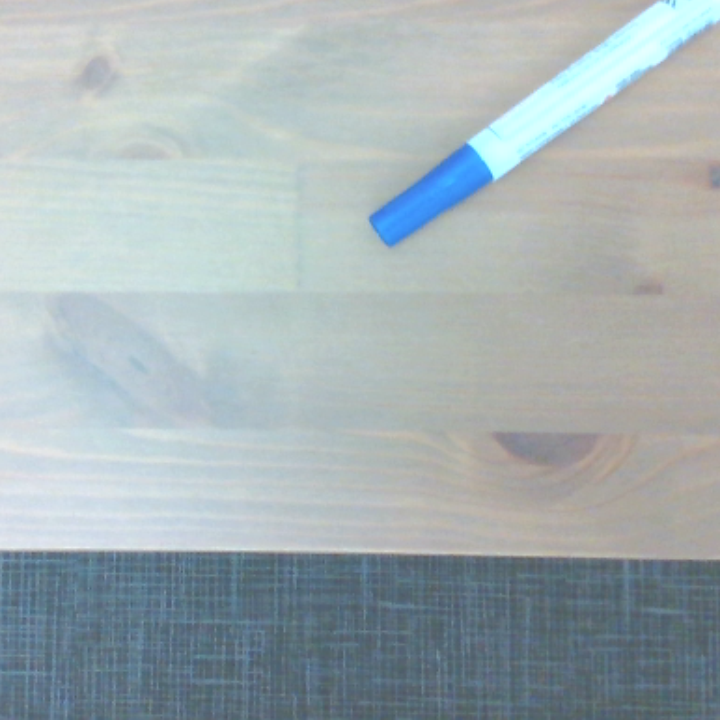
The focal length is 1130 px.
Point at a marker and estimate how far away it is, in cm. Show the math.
Location: (700, 2)
Opposite edges: (539, 90), (567, 128)
Span in pixels = sqrt((567 - 539)**2 + (128 - 90)**2) = 47 px
Real span ~ 1.5 cm
Distance from the camera = focal length * real span / span in pixels = 1130 * 1.5 / 47 = 36.1 cm
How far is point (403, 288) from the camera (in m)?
0.375
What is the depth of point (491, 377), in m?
0.372
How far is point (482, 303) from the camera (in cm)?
37.3
